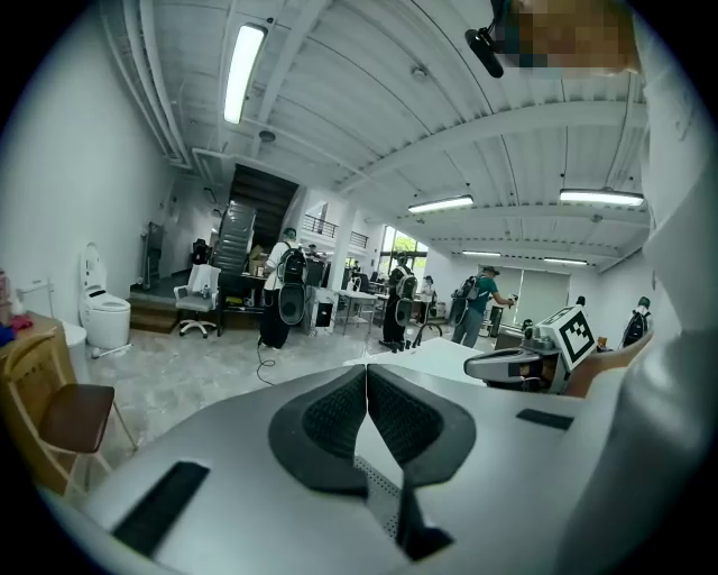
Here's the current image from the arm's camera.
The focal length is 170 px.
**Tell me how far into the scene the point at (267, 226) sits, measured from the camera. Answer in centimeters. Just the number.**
365.0

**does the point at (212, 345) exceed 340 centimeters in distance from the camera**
no

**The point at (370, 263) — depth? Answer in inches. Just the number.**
213.5

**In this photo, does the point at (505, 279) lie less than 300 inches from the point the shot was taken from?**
yes

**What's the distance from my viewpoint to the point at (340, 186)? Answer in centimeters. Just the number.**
303.7

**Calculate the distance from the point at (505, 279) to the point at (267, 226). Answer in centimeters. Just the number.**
732.3

